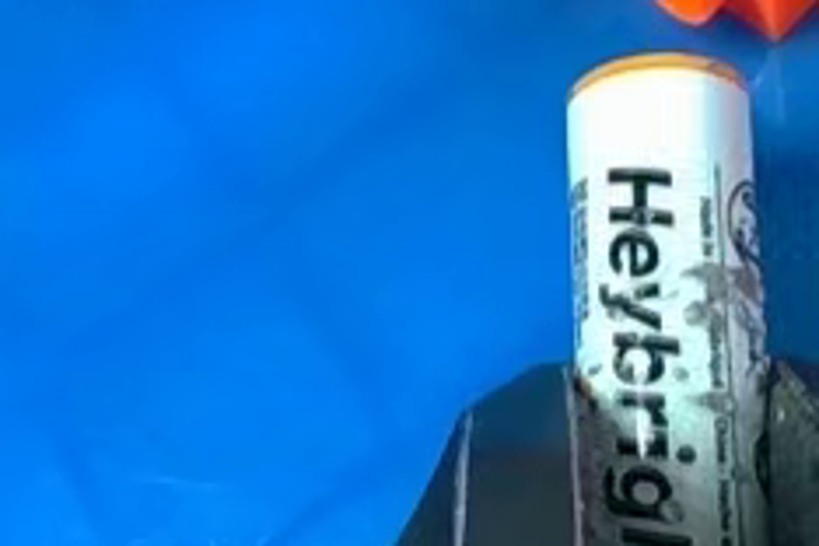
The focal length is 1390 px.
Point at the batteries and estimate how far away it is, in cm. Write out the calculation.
Position in the image: (670, 386)
Endpoints: (590, 396), (761, 390)
Size in the image = √((761 - 590)² + (396 - 390)²) = 171 px
Physical size ≈ 1.2 cm
Distance = focal length · physical size / size in the image = 1390 · 1.2 / 171 = 9.8 cm
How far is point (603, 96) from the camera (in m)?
0.104
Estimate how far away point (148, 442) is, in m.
0.122
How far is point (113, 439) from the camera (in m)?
0.123
